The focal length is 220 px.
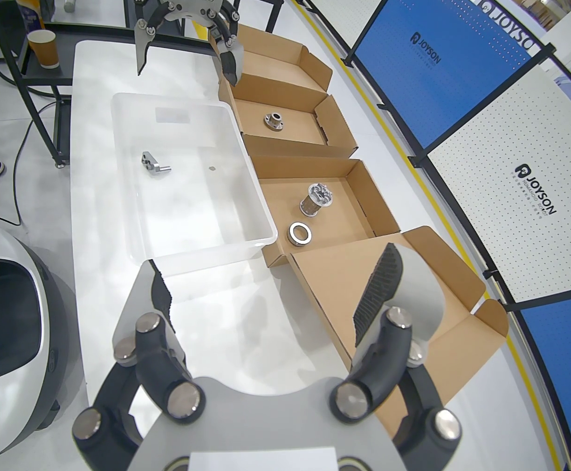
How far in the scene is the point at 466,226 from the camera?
1.932 metres

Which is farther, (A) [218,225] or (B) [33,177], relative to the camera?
(B) [33,177]

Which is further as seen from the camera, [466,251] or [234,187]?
[466,251]

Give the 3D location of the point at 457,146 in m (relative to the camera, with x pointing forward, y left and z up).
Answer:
(1.877, -1.481, 0.763)

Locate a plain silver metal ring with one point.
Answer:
[301,234]

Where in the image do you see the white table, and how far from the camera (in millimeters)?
[93,223], 321 millimeters

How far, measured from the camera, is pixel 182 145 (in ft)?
1.445

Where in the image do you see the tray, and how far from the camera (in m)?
(127, 107), 0.363 m

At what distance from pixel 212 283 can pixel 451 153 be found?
235.8 centimetres

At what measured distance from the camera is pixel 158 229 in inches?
14.08

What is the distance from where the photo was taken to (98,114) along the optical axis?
39.9 cm

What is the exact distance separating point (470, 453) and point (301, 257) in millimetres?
1528

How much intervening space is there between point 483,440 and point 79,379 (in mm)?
1859

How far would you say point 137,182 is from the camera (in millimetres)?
376

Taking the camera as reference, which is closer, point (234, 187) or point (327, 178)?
point (234, 187)

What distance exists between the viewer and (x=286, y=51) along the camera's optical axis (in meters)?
0.697

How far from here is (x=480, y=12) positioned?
4.930 ft

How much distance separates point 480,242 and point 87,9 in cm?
349.4

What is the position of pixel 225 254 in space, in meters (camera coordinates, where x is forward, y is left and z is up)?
(0.334, 0.090, -0.031)

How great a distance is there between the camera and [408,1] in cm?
185.3
